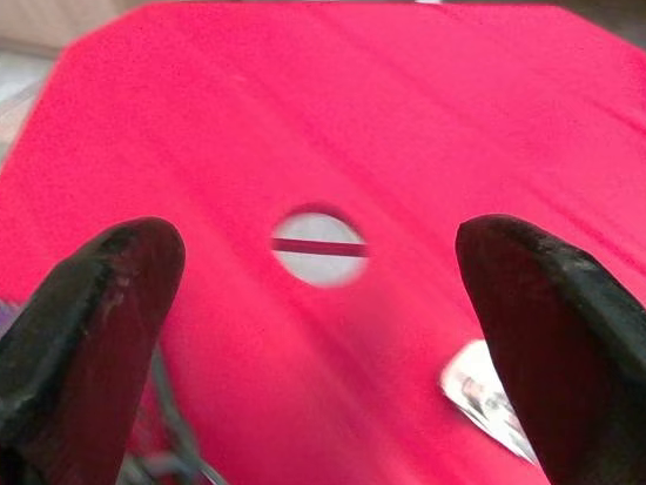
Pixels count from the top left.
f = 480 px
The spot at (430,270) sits 15 cm from the camera.
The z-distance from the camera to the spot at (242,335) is 14 cm.
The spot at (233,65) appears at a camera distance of 20 cm.
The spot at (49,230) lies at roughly 16 cm from the camera.
